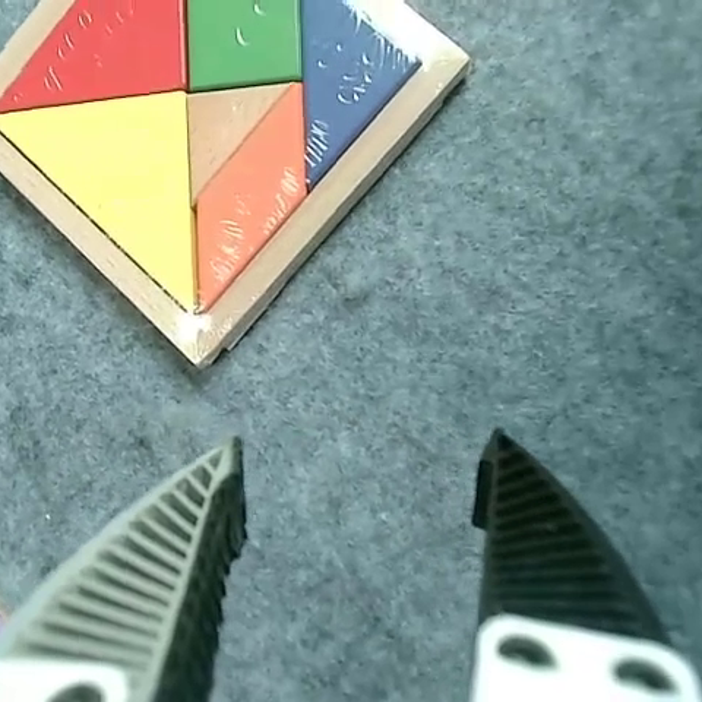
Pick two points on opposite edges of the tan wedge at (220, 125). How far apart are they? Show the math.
Physical span ≈ 2.4 cm
Edges: (187, 98), (240, 142)
Apparent span = √((240 - 187)² + (142 - 98)²) = 69 px
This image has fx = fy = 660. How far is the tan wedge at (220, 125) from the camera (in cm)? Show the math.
Distance = focal length · physical span / apparent span = 660 · 2.4 / 69 = 23.0 cm
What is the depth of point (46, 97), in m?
0.236
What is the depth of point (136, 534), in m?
0.101
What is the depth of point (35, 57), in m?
0.237
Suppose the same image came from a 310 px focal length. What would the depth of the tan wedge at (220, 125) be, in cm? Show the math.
Distance = focal length · physical span / apparent span = 310 · 2.4 / 69 = 10.8 cm
